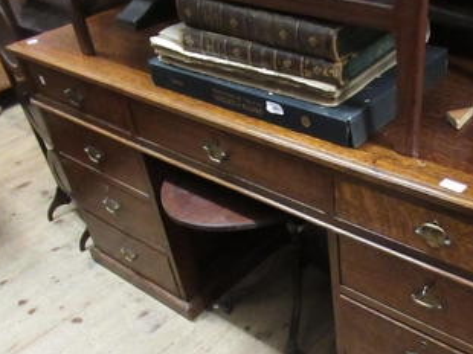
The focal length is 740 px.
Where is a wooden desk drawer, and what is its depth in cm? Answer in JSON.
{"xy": [456, 241], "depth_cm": 128.6}
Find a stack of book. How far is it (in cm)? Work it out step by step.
Location: (284, 48)
Edges: (165, 29), (434, 81)
Span in pixels = sqrt((434 - 165)^2 + (81 - 29)^2) = 274 px
Actual span ≈ 49.9 cm
Distance from the camera = focal length * actual span / span in pixels = 740 * 49.9 / 274 = 134.8 cm
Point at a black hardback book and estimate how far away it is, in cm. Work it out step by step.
Location: (302, 112)
Edges: (153, 81), (434, 84)
Span in pixels = sqrt((434 - 153)^2 + (84 - 81)^2) = 281 px
Actual span ≈ 51.9 cm
Distance from the camera = focal length * actual span / span in pixels = 740 * 51.9 / 281 = 136.7 cm
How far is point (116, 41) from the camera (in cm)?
177.6
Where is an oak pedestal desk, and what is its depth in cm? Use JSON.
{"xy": [389, 225], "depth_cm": 136.1}
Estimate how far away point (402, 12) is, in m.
1.162
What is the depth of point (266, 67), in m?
1.373
